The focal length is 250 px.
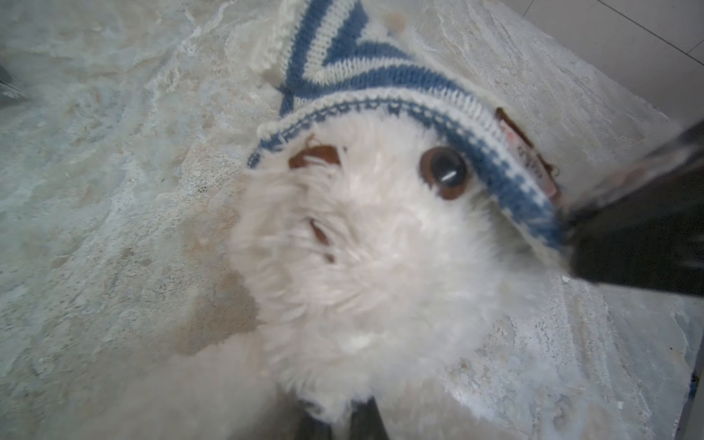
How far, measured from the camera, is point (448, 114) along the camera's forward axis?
0.220 feet

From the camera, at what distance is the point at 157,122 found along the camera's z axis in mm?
202

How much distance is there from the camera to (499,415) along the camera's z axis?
0.151 metres

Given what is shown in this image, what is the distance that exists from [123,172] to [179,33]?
171mm

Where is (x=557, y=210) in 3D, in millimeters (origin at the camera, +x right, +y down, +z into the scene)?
(54, -5, 60)

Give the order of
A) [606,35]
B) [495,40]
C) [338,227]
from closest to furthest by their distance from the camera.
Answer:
[338,227]
[495,40]
[606,35]

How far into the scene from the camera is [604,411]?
6.44 inches

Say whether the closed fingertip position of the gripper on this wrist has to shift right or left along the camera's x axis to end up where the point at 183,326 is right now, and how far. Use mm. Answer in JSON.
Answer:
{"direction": "left", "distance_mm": 90}

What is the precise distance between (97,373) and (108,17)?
0.316 m

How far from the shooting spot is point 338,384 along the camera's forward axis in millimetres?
63

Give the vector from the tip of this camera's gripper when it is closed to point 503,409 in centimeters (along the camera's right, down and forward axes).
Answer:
(10.4, 5.2, 5.9)

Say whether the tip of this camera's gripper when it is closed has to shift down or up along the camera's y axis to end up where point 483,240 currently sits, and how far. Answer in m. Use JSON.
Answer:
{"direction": "up", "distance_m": 0.049}

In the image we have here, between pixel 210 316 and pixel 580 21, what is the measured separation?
26.99 inches

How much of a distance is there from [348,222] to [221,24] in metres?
0.332

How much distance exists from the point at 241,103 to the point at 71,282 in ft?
0.574

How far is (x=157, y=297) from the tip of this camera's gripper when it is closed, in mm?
122

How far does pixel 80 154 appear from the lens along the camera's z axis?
179 millimetres

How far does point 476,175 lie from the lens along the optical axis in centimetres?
6.9

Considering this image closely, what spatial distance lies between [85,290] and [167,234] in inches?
1.95

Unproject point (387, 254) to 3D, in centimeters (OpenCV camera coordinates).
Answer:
(1.2, 0.5, 6.1)

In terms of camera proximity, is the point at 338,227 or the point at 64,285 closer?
the point at 338,227

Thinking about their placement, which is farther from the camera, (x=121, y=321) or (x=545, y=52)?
(x=545, y=52)

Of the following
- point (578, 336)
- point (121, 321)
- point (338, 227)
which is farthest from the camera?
point (578, 336)

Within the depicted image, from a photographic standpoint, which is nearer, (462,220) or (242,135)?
(462,220)

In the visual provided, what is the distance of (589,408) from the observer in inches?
6.41

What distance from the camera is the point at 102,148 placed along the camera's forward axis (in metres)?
0.184

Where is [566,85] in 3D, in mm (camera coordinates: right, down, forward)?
(323, -197, 349)
